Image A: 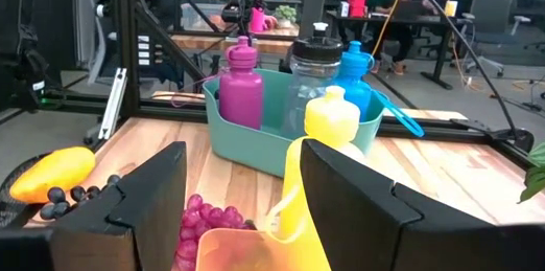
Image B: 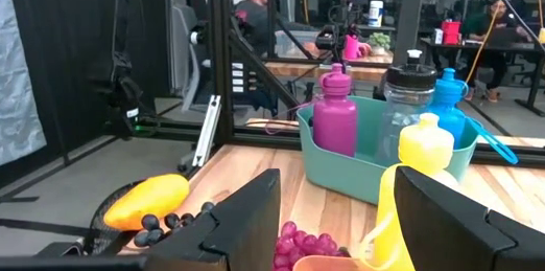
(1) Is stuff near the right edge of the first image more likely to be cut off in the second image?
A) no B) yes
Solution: B)
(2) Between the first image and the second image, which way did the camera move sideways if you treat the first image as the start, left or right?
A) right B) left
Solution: B)
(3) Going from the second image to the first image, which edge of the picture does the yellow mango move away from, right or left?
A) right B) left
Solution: A)
